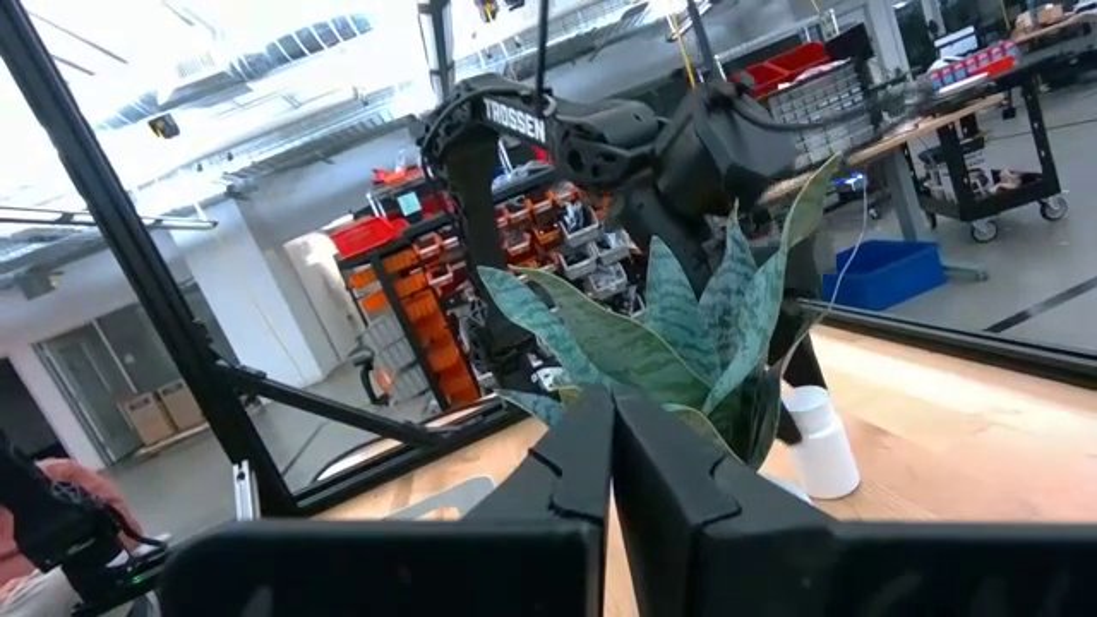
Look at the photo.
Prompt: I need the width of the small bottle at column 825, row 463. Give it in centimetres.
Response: 4.0 cm.

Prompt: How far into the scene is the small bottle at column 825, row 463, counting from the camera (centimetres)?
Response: 38.6 cm.

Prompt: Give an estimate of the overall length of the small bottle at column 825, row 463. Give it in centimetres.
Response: 8.1 cm.

